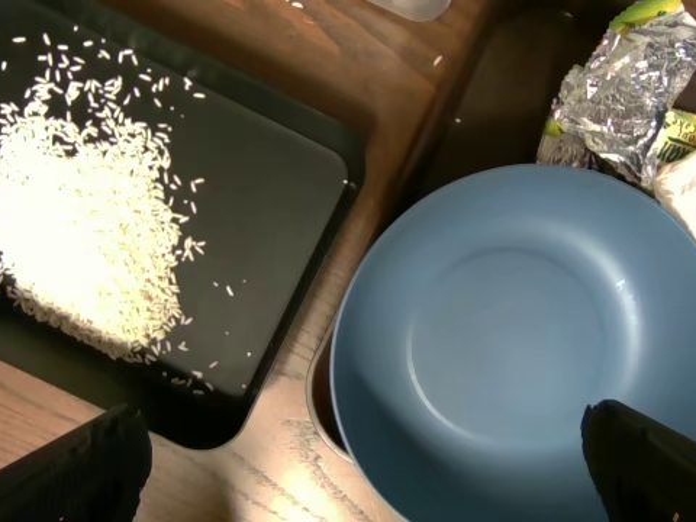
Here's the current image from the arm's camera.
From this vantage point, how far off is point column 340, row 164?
~272 mm
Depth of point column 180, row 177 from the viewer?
~275 mm
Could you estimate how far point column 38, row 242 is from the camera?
~280 mm
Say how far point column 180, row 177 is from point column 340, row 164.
~93 mm
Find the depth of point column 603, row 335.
~272 mm
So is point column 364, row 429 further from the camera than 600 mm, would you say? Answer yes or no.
no
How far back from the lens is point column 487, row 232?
~262 mm
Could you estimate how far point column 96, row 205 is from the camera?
~278 mm
